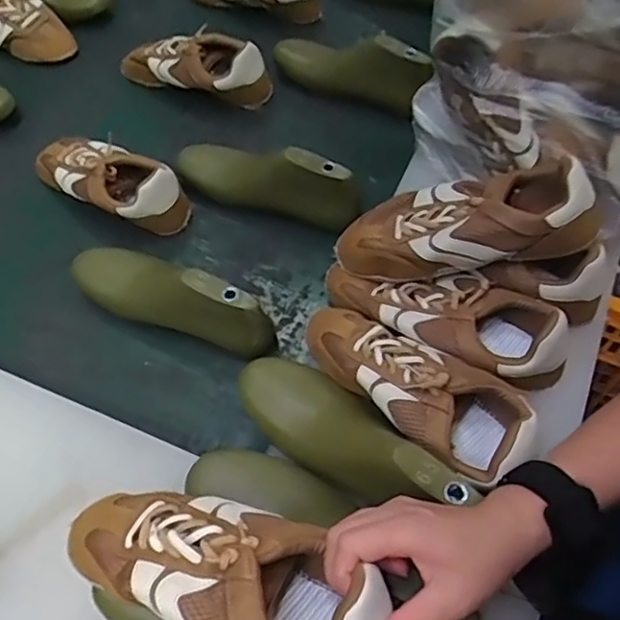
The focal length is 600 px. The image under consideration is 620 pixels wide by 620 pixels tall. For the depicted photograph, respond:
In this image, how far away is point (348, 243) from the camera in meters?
0.577

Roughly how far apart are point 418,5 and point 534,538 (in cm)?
80.7

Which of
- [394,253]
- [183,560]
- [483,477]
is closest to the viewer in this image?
[183,560]

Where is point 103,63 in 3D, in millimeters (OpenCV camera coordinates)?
(-311, -371, 907)

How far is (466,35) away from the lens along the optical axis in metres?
0.542

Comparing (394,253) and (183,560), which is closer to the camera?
(183,560)

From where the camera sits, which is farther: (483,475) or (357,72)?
(357,72)

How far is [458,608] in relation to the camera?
0.338 m

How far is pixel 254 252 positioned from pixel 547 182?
32.5 cm

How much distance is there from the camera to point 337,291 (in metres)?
0.579

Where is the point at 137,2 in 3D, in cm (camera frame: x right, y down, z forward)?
(-28.6, -51.1, 100.1)

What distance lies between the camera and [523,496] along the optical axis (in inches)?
14.81

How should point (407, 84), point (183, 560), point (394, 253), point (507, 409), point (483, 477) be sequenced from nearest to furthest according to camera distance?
1. point (183, 560)
2. point (483, 477)
3. point (507, 409)
4. point (394, 253)
5. point (407, 84)

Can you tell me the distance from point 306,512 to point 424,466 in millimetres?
104

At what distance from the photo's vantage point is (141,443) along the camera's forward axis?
1.748 feet

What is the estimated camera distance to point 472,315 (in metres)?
0.524

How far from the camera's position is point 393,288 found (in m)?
0.553

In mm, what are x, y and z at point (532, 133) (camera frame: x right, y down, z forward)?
(208, -165, 564)

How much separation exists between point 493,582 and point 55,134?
2.513 feet

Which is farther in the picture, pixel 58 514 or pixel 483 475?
pixel 58 514

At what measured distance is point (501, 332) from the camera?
0.573 m

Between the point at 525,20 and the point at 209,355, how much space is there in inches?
17.44

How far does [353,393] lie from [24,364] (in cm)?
36.5
